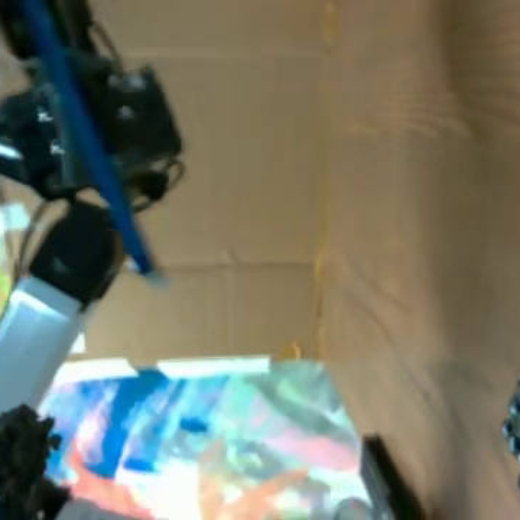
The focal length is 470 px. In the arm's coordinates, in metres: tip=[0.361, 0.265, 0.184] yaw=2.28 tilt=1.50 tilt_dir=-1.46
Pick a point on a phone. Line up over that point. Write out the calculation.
Phone: pixel (100, 163)
Where the gripper would land: right of the image
Error right in the image ≈ -0.167 m
Error up in the image ≈ 0.117 m
Image right, in the arm's axes = (cos(yaw), sin(yaw)) = (cos(2.28), sin(2.28)) = (-0.651, 0.759)
Image up, in the arm's axes = (-sin(yaw), cos(yaw)) = (-0.759, -0.651)
Move = error right · image right + error up · image up = -0.167 · (-0.651, 0.759) + 0.117 · (-0.759, -0.651) = (0.020, -0.203) m
Goal = tip + move = (0.361, 0.265) + (0.020, -0.203) = (0.381, 0.062) m
Distance to move = √(0.020² + (-0.203)²) = 0.204 m
Already lined up (within 0.02 m)? 0.204 ≥ 0.02, so no
